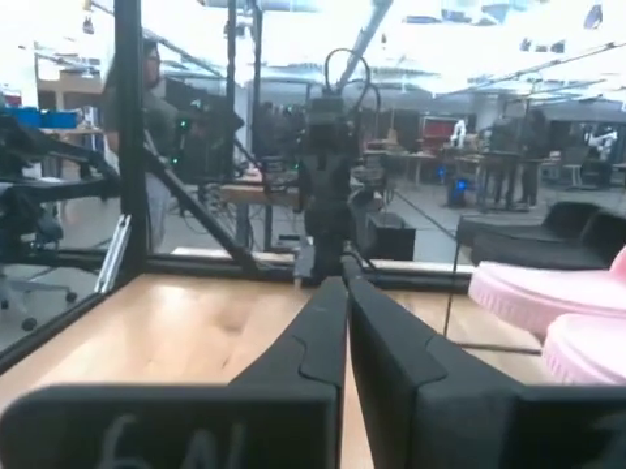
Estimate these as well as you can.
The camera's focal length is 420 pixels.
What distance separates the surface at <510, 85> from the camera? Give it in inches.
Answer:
166.1 in
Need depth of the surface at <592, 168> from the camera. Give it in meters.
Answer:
4.131 m
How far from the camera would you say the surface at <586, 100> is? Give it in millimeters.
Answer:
4087 mm
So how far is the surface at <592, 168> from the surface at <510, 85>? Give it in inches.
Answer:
44.6 in
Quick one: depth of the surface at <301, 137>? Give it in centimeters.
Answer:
62.2 cm
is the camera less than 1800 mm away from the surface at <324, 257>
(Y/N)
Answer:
Y
